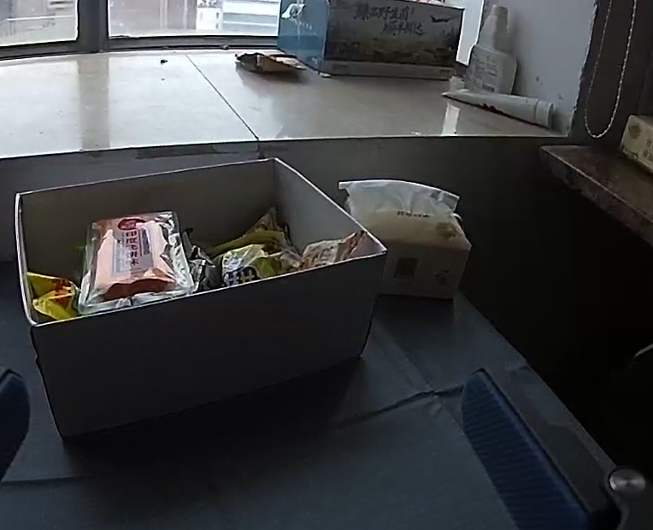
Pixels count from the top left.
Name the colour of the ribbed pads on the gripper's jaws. dark blue
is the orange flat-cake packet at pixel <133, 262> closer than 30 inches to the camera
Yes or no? yes
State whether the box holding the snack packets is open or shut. open
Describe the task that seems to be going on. The gripper seems to be picking packaged snacks out of a box or putting them into it.
